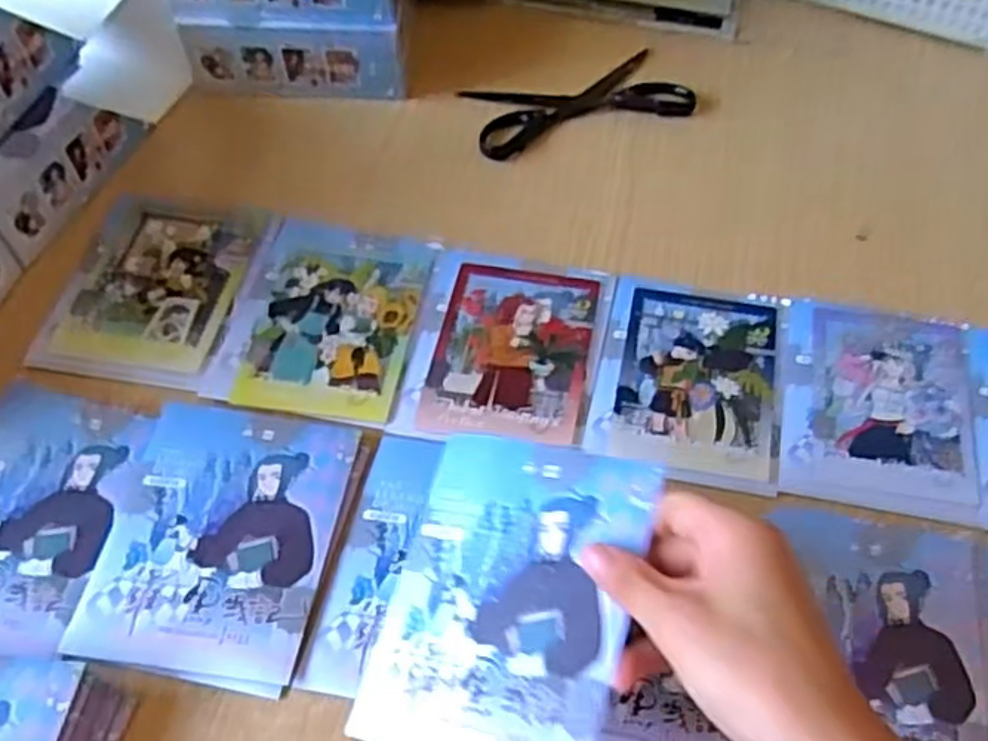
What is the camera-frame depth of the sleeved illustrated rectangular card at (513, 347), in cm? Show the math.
Edges: (478, 253), (439, 438)
Physical size across the line of sight ≈ 11.2 cm
Size in pixels = √((478 - 439)² + (438 - 253)²) = 189 px
Focal length ≈ 860 px
Distance = focal length · physical size / size in pixels = 860 · 11.2 / 189 = 51.0 cm
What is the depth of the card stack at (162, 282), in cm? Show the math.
Edges: (27, 364), (269, 219)
Physical size across the line of sight ≈ 17.4 cm
Size in pixels = √((269 - 27)² + (364 - 219)²) = 282 px
Distance = focal length · physical size / size in pixels = 860 · 17.4 / 282 = 53.1 cm
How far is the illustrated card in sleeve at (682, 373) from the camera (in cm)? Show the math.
Edges: (591, 397), (776, 424)
Physical size across the line of sight ≈ 11.0 cm
Size in pixels = √((776 - 591)² + (424 - 397)²) = 187 px
Distance = focal length · physical size / size in pixels = 860 · 11.0 / 187 = 50.6 cm
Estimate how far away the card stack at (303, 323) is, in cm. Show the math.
Edges: (344, 228), (291, 414)
Physical size across the line of sight ≈ 11.7 cm
Size in pixels = √((344 - 291)² + (414 - 228)²) = 193 px
Distance = focal length · physical size / size in pixels = 860 · 11.7 / 193 = 52.1 cm
